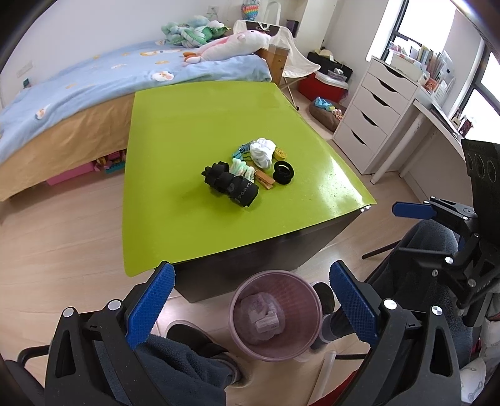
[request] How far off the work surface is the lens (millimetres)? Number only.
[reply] 228
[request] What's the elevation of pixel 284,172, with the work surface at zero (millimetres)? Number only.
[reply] 15
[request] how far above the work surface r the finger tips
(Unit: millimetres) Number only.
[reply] 102
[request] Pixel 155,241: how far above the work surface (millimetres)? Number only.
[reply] 0
